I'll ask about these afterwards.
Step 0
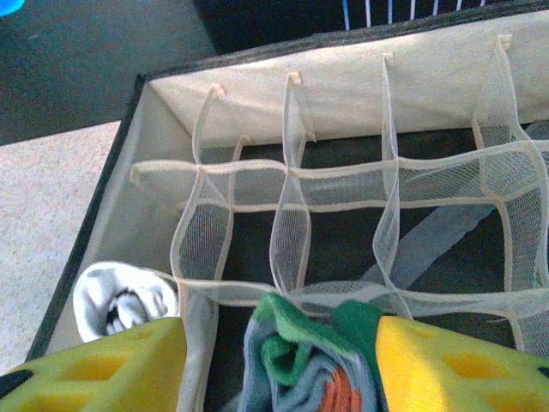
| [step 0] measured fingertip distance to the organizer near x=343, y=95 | 18.3 cm |
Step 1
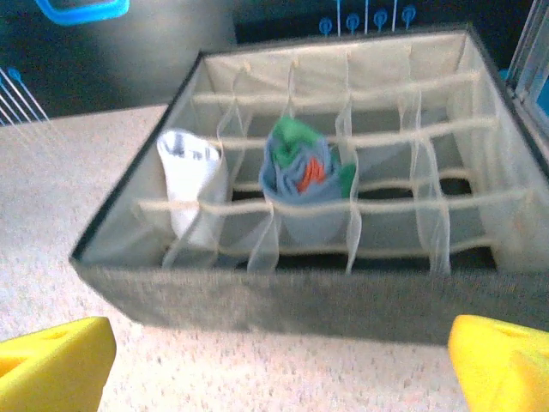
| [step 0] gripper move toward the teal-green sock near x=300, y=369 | right: 0.9 cm, down: 5.2 cm, forward: 3.0 cm |
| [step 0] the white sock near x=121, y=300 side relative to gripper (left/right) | left |
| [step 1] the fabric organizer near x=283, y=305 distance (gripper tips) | 13.2 cm |
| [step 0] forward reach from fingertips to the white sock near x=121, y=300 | 7.6 cm |
